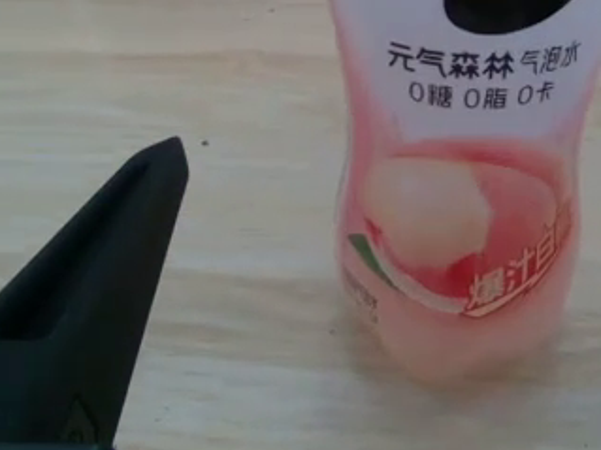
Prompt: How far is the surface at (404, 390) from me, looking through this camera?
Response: Relative to the camera, the surface at (404, 390) sits at a depth of 7.3 inches.

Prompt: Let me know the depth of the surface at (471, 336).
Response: As far as I can tell, the surface at (471, 336) is 6.5 inches from the camera.

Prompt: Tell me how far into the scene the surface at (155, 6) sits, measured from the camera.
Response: The picture puts the surface at (155, 6) at a depth of 15.2 inches.

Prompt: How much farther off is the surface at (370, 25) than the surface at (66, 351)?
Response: The surface at (370, 25) sits deeper in the scene than the surface at (66, 351), by 1.1 inches.

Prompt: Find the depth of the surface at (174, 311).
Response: Along the camera's viewing axis, the surface at (174, 311) is 8.6 inches out.

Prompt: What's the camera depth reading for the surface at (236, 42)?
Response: Relative to the camera, the surface at (236, 42) sits at a depth of 13.5 inches.

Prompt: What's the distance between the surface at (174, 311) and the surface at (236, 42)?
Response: distance from the surface at (174, 311) to the surface at (236, 42) is roughly 7.1 inches

